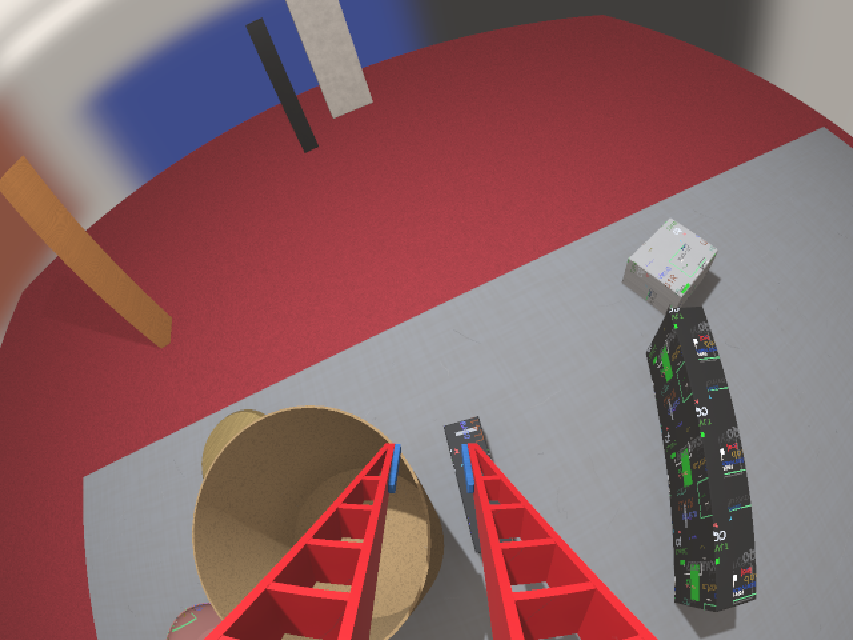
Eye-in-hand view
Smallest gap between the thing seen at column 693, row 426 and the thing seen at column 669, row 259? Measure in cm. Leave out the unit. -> 3
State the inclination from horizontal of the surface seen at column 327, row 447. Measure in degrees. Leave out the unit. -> 83
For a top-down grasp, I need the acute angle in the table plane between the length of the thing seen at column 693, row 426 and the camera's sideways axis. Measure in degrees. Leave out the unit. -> 86
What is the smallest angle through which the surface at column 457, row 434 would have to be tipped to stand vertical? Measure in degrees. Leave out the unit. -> 90
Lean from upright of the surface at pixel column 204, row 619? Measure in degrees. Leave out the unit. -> 65
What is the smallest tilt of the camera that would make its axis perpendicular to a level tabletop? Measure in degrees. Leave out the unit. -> 36
